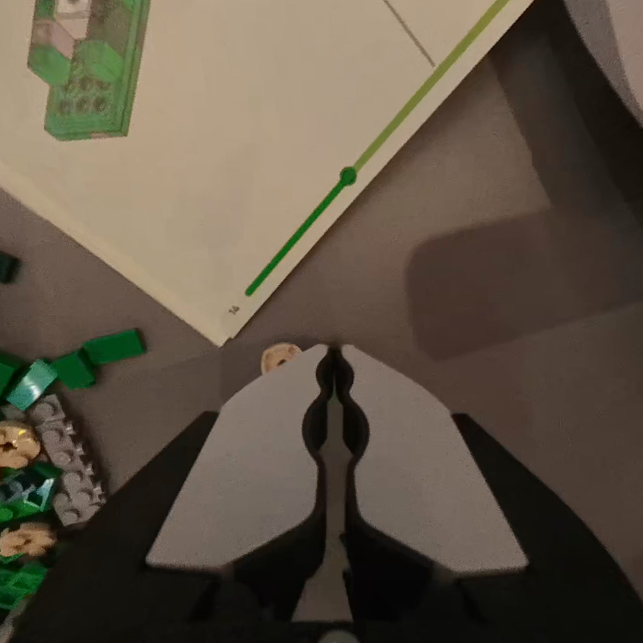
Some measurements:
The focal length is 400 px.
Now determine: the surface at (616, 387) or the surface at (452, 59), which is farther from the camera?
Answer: The surface at (616, 387)
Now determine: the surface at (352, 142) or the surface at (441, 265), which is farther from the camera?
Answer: The surface at (441, 265)
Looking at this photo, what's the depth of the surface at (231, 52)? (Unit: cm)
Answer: 11.9 centimetres
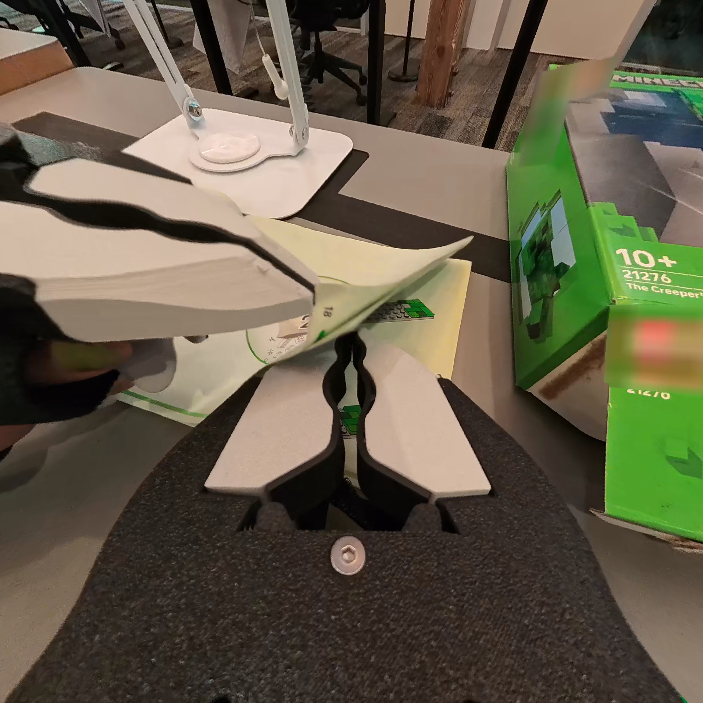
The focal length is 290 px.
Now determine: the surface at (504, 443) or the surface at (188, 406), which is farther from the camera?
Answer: The surface at (188, 406)
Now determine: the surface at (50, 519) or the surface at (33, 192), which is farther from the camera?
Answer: The surface at (50, 519)
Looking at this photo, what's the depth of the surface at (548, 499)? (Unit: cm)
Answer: 6.2 centimetres
